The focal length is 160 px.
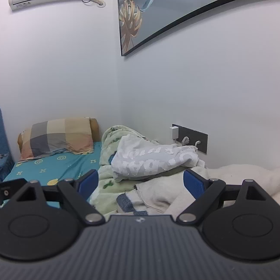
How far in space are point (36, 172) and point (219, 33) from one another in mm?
1238

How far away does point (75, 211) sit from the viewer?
62 mm

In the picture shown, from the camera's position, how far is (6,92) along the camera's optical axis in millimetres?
1148

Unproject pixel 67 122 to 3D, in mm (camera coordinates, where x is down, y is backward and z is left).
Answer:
(-161, -1363, 671)

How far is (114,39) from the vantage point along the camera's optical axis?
4.772 ft

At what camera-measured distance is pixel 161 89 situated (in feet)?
2.80

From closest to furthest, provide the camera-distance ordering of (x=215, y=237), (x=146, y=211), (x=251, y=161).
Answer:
(x=215, y=237) < (x=146, y=211) < (x=251, y=161)

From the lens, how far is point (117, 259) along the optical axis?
1.48 inches

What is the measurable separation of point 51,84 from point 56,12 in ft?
2.81

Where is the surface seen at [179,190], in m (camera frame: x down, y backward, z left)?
(0.105, -0.311, -0.080)

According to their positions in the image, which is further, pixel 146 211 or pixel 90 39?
pixel 90 39

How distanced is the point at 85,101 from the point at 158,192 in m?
1.42

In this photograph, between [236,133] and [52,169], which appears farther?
[52,169]

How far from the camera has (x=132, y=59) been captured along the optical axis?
3.672 ft

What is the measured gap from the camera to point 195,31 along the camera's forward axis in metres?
0.51

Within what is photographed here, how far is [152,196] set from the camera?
1.137 feet

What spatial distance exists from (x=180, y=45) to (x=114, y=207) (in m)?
0.70
